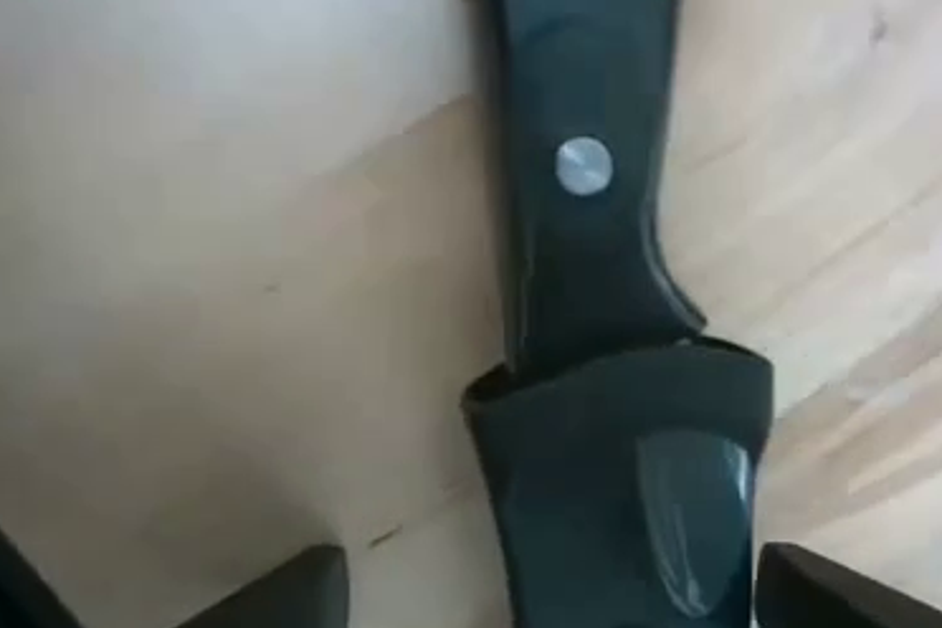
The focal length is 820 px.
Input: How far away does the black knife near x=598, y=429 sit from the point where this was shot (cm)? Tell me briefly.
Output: It's about 9.0 cm away.
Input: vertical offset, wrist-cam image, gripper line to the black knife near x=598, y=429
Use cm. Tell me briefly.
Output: Around 2.5 cm up, I think.
